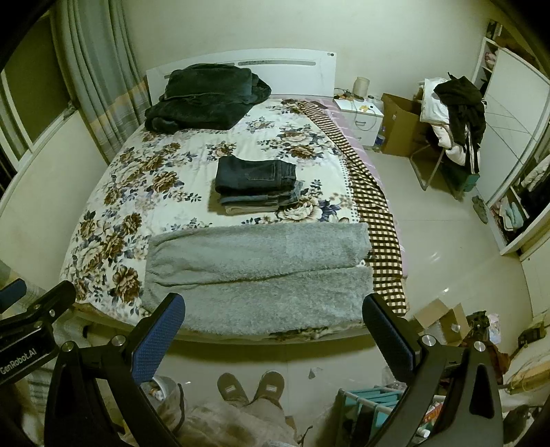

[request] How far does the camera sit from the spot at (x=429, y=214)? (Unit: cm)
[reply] 161.2 cm.
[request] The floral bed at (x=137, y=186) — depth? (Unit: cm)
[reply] 96.4 cm.
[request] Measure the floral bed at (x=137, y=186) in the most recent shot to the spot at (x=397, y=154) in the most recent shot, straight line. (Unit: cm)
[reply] 243.8 cm.
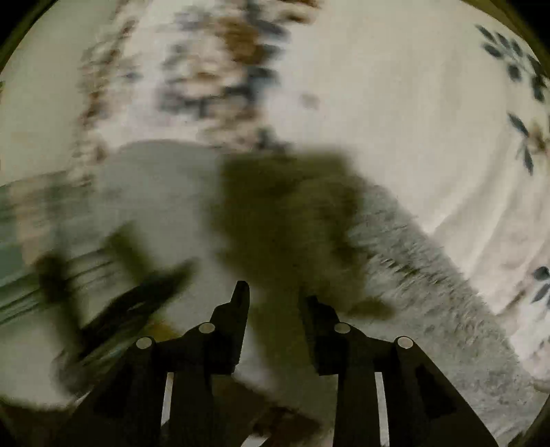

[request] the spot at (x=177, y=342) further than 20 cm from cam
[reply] No.
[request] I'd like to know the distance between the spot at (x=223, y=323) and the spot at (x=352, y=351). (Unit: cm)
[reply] 5.4 cm.
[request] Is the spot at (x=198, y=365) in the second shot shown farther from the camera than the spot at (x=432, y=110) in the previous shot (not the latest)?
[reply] No.
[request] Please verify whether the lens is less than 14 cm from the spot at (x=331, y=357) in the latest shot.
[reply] Yes.
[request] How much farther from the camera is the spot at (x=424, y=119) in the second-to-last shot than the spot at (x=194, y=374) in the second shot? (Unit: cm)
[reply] 130.2 cm.
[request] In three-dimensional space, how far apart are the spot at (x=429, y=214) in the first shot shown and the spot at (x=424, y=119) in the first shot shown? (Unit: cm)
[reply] 90.8 cm.
